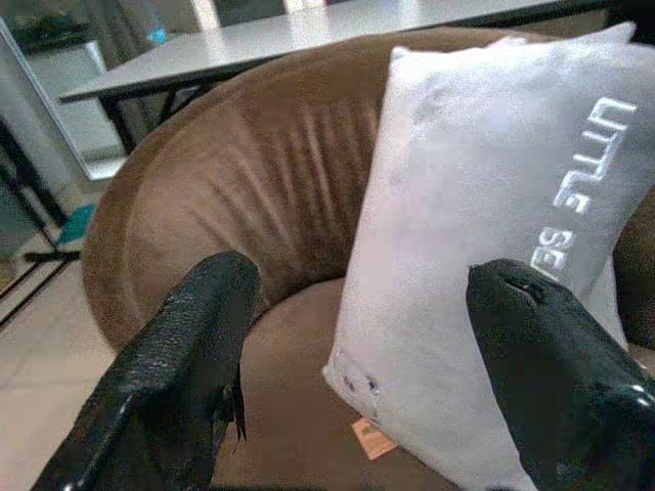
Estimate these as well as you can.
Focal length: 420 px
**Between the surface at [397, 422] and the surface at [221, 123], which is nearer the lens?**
The surface at [397, 422] is closest.

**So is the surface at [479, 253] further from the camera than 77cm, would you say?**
No

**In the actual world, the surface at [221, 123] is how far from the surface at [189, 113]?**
My estimate is 6.0cm.

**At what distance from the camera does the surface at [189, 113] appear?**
Somewhere near 68.1cm.

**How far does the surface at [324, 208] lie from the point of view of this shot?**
70.4cm, roughly.

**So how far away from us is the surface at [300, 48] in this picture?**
The depth is 79.7cm.

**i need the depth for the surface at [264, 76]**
It's roughly 70.2cm from the lens.

